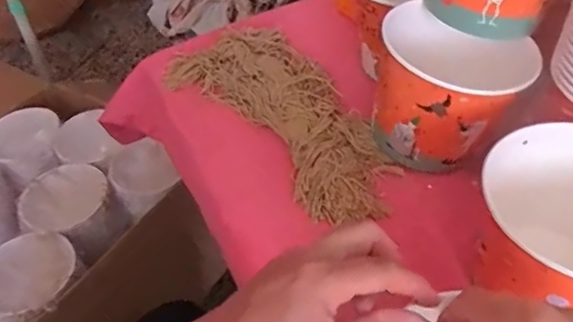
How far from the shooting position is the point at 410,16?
577mm

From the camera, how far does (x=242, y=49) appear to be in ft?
2.363

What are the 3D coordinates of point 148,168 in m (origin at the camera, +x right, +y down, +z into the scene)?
(-0.284, 0.015, 1.086)

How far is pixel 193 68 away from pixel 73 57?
5.452 ft

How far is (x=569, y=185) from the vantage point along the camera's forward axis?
1.566 ft

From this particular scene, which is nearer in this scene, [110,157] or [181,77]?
[181,77]

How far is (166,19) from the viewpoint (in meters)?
1.379

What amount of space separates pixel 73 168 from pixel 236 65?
522mm

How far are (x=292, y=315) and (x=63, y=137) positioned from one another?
1.012 meters

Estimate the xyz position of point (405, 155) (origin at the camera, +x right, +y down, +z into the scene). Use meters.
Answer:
(0.136, -0.006, 0.602)

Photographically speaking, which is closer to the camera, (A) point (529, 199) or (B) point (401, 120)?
(A) point (529, 199)

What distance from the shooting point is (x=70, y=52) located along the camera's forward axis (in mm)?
2173

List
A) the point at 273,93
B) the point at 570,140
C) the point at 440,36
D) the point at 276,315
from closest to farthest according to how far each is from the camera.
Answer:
the point at 276,315 → the point at 570,140 → the point at 440,36 → the point at 273,93

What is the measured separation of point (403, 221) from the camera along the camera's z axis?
601 millimetres

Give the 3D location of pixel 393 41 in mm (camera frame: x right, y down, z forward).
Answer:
(116, -129, 570)

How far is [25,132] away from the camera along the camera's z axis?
1217 mm

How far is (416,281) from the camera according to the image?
31.9 centimetres

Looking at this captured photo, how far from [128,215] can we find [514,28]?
2.492ft

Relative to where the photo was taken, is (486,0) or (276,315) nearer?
(276,315)

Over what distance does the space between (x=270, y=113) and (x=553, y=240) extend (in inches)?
13.62

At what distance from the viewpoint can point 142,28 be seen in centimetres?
219.2

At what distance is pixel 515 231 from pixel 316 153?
220 mm

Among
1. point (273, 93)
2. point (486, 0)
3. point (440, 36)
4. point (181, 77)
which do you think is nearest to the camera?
point (486, 0)
